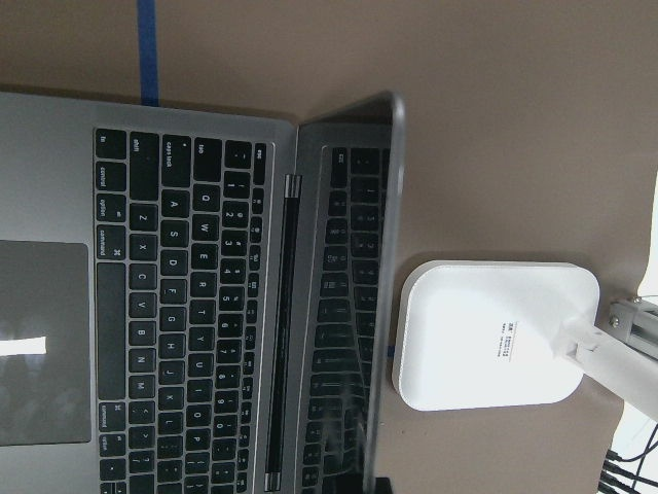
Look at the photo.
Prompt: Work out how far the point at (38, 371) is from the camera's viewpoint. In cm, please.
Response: 30.6 centimeters

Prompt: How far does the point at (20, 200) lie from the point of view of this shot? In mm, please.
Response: 283 millimeters

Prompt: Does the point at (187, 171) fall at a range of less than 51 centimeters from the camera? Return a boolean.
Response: true

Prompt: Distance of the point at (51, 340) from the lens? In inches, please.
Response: 12.0 inches

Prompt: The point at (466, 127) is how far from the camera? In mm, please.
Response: 343 millimeters

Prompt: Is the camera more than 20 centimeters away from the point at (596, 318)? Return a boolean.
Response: true

